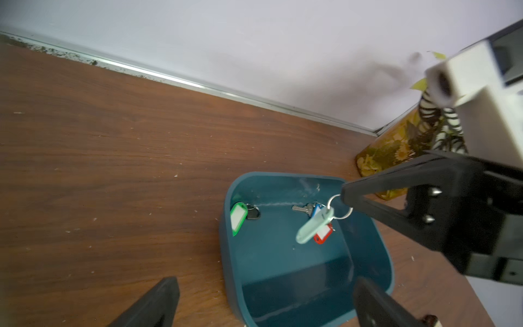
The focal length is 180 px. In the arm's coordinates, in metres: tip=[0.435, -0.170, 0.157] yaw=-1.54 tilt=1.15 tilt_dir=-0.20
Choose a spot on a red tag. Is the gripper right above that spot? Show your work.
Red tag: pixel (324, 236)
Spot straight below the gripper: (201, 300)
Gap right in the picture: about 0.186 m
Gap up in the picture: about 0.090 m
Picture right, in the arm's axes = (cos(yaw), sin(yaw)) = (cos(-1.54), sin(-1.54)) = (0.031, -1.000)
Picture up, in the arm's axes = (-sin(yaw), cos(yaw)) = (1.000, 0.031)
Move = gap right * picture right + gap up * picture up = 0.186 * (0.031, -1.000) + 0.090 * (1.000, 0.031) = (0.096, -0.183) m
New position = tip + move = (0.435, -0.170) + (0.096, -0.183) = (0.531, -0.353) m
Distance to move = sqrt(0.096^2 + (-0.183)^2) = 0.207 m
Lined up (within 0.02 m)? 0.207 >= 0.02, so no
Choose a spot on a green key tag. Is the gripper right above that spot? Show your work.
Green key tag: pixel (238, 211)
Spot straight below the gripper: (201, 300)
Gap right in the picture: about 0.029 m
Gap up in the picture: about 0.095 m
Picture right, in the arm's axes = (cos(yaw), sin(yaw)) = (cos(-1.54), sin(-1.54)) = (0.031, -1.000)
Picture up, in the arm's axes = (-sin(yaw), cos(yaw)) = (1.000, 0.031)
Move = gap right * picture right + gap up * picture up = 0.029 * (0.031, -1.000) + 0.095 * (1.000, 0.031) = (0.096, -0.026) m
New position = tip + move = (0.435, -0.170) + (0.096, -0.026) = (0.531, -0.196) m
Distance to move = sqrt(0.096^2 + (-0.026)^2) = 0.099 m
Lined up (within 0.02 m)? 0.099 >= 0.02, so no
